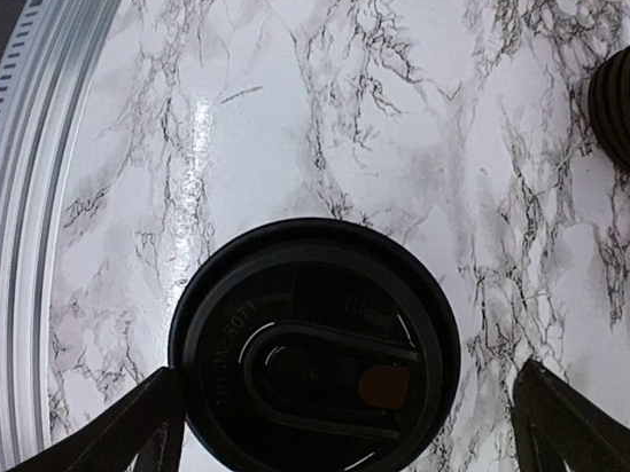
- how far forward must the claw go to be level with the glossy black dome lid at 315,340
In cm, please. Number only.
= 1.0
